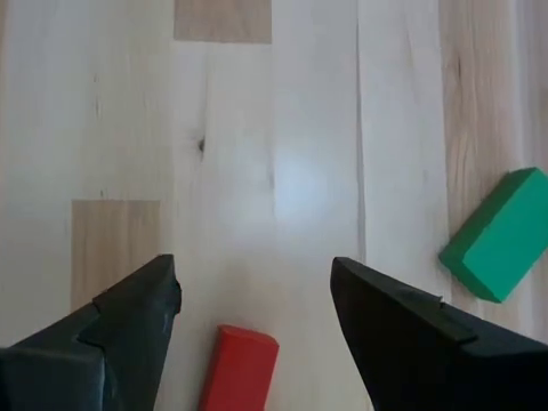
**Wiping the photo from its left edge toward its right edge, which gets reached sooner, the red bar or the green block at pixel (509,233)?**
the red bar

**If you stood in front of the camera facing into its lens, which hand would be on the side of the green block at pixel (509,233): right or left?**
left

